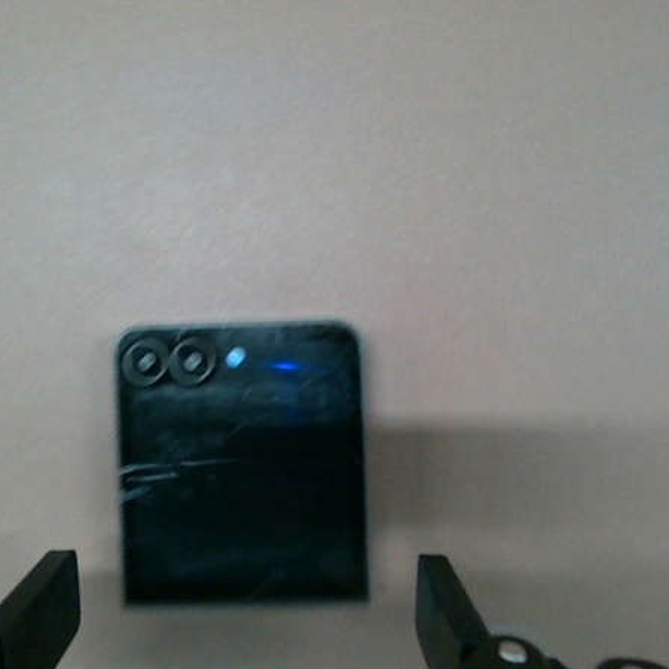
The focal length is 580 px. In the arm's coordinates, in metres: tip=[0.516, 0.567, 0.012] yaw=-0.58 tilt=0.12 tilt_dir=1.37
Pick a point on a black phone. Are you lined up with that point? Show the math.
Black phone: at (243, 479)
Spot straight below the gripper: (254, 562)
Error right in the image ≈ -0.003 m
Error up in the image ≈ 0.024 m
Image right, in the arm's axes = (cos(yaw), sin(yaw)) = (cos(-0.58), sin(-0.58)) = (0.836, -0.548)
Image up, in the arm's axes = (-sin(yaw), cos(yaw)) = (0.548, 0.836)
Move = error right · image right + error up · image up = -0.003 · (0.836, -0.548) + 0.024 · (0.548, 0.836) = (0.011, 0.022) m
New position = tip + move = (0.516, 0.567) + (0.011, 0.022) = (0.527, 0.589) m
Distance to move = √(0.011² + 0.022²) = 0.025 m
Lined up (within 0.02 m)? 0.025 ≥ 0.02, so no
